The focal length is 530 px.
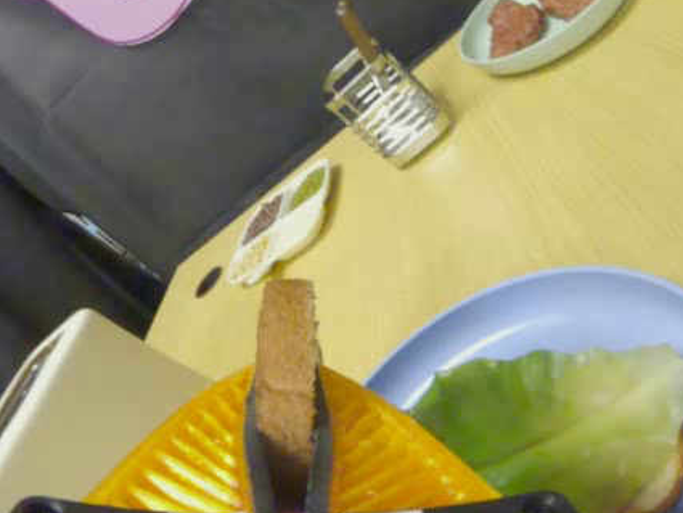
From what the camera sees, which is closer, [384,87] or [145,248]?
[384,87]

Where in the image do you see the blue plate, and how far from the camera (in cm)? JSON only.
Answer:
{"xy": [619, 316], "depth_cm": 22.0}

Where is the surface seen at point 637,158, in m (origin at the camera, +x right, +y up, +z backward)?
(0.184, 0.060, -0.285)

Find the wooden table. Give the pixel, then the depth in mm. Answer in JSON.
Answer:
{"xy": [667, 195], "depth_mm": 253}

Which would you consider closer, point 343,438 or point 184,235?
point 343,438

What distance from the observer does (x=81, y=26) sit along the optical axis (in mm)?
738

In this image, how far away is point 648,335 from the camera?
0.665ft

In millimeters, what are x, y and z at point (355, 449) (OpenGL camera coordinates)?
(4, -49, -109)

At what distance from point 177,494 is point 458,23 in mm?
807

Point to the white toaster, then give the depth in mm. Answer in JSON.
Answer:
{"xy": [49, 428], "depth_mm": 222}

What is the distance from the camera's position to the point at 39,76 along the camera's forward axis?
0.79 meters

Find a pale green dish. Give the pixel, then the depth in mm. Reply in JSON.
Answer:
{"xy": [548, 5], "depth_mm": 432}

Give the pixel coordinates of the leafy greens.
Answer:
[563, 414]

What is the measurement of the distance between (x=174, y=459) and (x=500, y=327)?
20.7cm

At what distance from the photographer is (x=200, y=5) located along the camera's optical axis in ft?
2.34

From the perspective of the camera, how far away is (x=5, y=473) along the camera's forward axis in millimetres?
187

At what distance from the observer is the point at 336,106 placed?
1.649 feet

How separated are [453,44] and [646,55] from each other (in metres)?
0.34

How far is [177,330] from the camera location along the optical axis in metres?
0.65

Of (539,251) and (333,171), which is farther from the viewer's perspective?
(333,171)

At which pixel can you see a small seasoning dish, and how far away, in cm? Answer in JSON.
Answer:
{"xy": [282, 219], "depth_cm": 61.1}

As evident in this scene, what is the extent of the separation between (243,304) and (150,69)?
1.701 feet

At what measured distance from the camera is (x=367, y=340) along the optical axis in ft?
1.24
